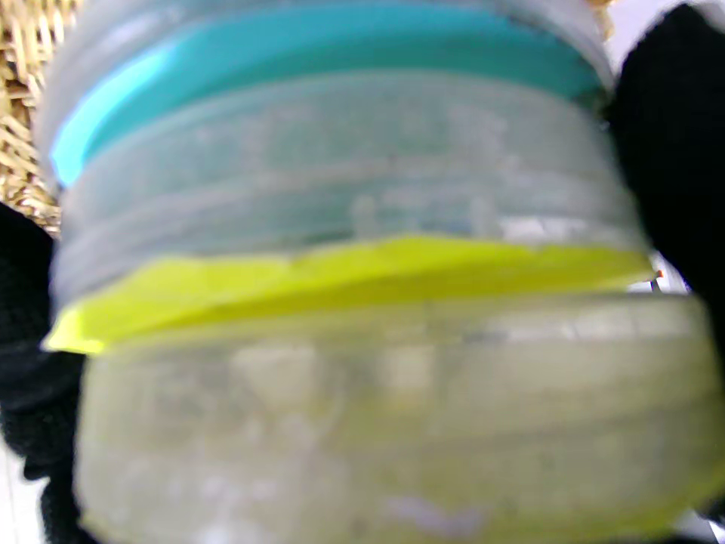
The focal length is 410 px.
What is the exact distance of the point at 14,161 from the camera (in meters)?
0.16

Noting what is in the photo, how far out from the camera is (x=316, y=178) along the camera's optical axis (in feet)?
0.17

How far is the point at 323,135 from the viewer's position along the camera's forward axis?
2.05 inches

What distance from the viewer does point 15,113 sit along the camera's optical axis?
0.15 meters

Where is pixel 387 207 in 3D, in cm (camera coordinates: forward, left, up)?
(5.0, -0.3, 0.8)

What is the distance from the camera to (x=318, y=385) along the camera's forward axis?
46 millimetres

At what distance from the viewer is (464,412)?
46 mm

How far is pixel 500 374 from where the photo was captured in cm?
4.8

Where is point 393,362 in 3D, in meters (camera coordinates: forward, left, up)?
(0.046, -0.003, -0.010)

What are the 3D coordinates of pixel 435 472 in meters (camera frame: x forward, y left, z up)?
(0.046, -0.008, -0.022)

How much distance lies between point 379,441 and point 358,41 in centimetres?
4.9

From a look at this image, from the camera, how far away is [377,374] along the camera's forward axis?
0.05 meters

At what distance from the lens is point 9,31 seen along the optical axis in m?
0.13

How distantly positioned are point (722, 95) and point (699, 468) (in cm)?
4.7
